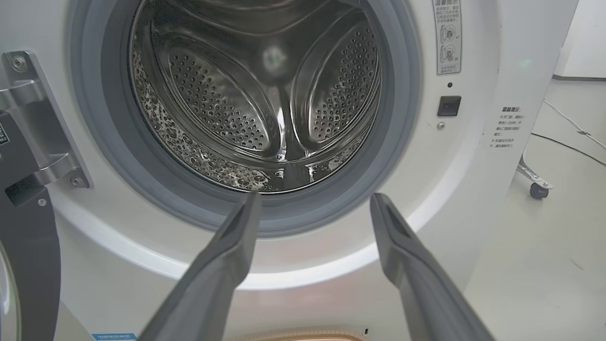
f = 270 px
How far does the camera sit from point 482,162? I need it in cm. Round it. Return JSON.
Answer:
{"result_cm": 30}
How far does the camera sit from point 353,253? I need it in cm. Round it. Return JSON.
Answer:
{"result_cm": 38}
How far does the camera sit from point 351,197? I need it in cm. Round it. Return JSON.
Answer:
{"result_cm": 33}
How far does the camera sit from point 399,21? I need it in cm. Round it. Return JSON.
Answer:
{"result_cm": 24}
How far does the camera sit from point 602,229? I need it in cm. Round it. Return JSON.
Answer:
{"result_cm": 73}
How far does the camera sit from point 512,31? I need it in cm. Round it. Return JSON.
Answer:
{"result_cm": 23}
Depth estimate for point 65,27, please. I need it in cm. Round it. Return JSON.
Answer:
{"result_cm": 23}
